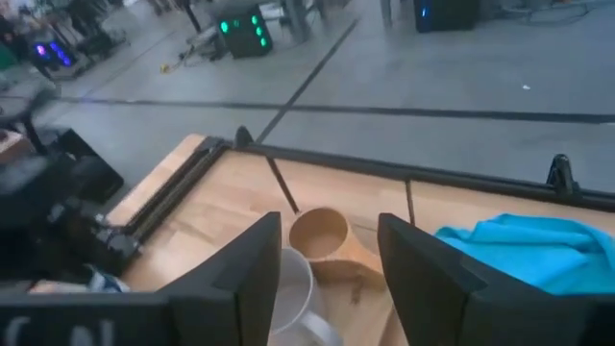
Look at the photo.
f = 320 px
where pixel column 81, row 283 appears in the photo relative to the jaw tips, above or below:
below
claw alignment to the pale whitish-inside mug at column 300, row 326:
1.7 cm to the left, then 20.9 cm down
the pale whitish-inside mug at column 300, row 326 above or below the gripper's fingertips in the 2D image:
below
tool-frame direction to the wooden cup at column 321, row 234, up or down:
down
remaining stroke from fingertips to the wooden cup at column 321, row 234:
30.2 cm
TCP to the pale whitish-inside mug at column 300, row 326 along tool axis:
15.3 cm
